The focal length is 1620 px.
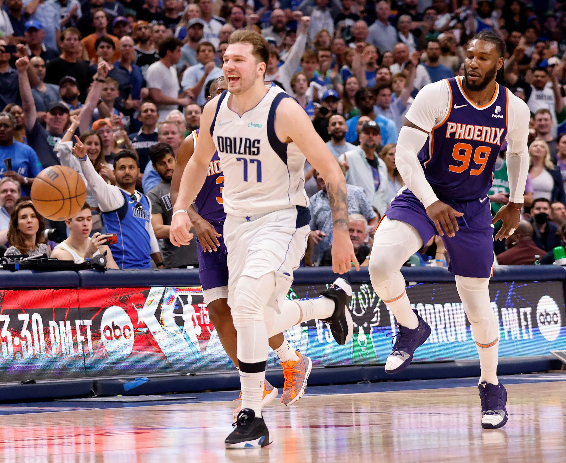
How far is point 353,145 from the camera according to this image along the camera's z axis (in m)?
23.8

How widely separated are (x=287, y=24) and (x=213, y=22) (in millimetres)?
2587

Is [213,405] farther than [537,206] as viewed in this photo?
No

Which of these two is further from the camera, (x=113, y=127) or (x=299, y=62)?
(x=299, y=62)

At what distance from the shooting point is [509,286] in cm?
1937

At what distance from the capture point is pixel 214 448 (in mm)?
8828

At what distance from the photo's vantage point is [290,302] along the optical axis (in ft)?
37.3

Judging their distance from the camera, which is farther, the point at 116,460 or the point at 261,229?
the point at 261,229

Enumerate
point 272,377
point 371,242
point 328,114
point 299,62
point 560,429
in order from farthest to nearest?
1. point 299,62
2. point 328,114
3. point 371,242
4. point 272,377
5. point 560,429

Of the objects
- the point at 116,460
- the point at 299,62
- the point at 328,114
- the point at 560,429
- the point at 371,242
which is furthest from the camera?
the point at 299,62

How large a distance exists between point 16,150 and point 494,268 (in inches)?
237

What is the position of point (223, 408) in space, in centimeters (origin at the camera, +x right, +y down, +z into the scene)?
(-49, 145, 1330)

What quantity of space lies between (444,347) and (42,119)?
724 centimetres

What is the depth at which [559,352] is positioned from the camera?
19.4 metres

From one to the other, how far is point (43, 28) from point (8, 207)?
8960 millimetres

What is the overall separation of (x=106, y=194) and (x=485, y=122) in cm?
728

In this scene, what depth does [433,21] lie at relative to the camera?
121 ft

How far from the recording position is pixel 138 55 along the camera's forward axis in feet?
89.0

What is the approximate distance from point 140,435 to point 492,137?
3103mm

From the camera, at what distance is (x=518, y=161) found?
11523 millimetres

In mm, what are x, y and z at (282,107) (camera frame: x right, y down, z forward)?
(-1, -730, 9516)

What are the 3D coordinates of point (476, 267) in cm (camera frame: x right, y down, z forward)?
(131, 24, 1097)

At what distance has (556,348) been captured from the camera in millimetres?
19906
